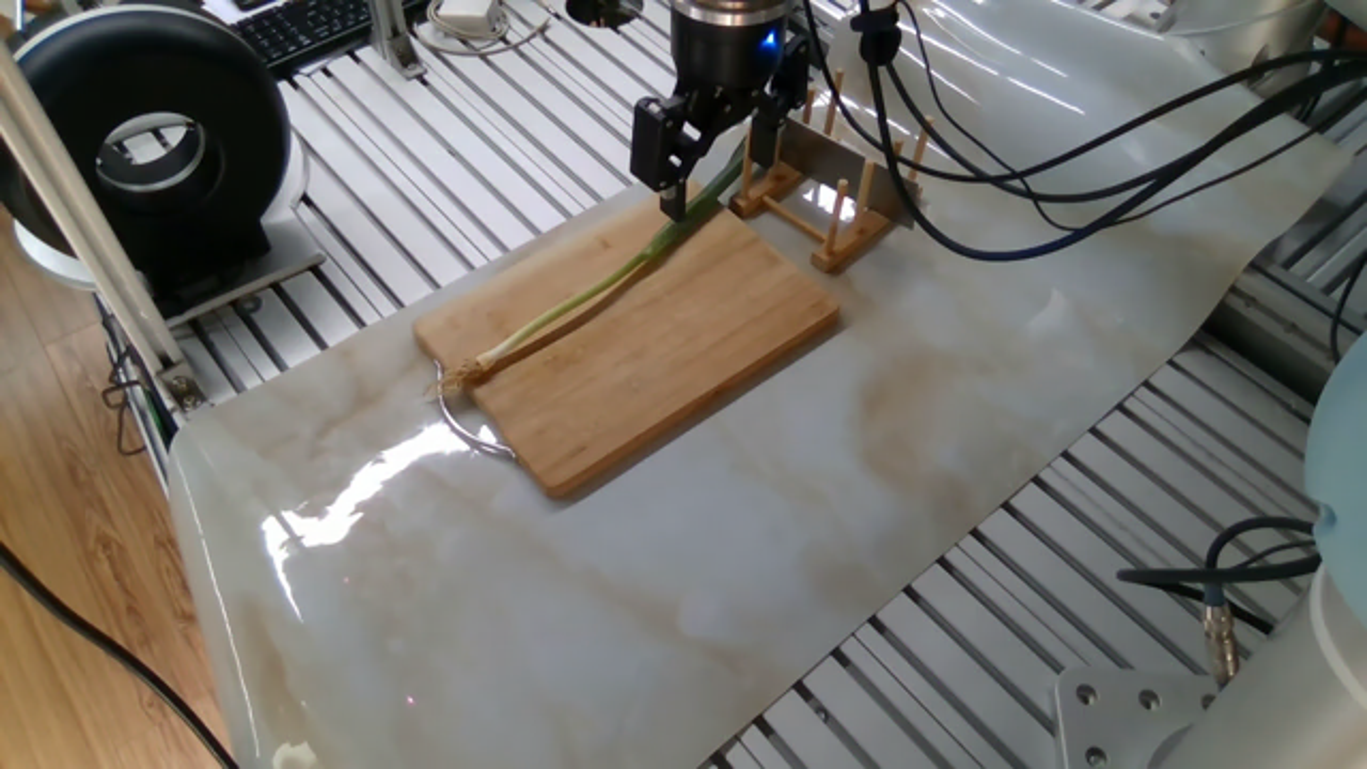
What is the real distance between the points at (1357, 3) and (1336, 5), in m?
0.015
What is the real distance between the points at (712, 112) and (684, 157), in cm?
3.5
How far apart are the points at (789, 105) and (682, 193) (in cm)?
11.0
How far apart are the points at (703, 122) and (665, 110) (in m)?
0.042
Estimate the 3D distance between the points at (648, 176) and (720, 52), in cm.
9.9
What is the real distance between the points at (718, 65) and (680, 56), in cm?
2.9
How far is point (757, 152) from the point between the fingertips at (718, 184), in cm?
4.2
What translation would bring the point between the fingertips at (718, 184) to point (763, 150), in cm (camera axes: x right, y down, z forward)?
3.4, -2.7, 0.5
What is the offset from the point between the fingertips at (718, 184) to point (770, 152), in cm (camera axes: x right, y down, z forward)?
3.9, -2.4, 0.0
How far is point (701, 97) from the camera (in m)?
0.648
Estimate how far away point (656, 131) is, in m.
0.640
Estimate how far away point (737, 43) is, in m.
0.607
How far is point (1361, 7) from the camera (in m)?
0.352
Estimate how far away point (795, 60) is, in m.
0.692
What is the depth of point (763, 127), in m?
0.734
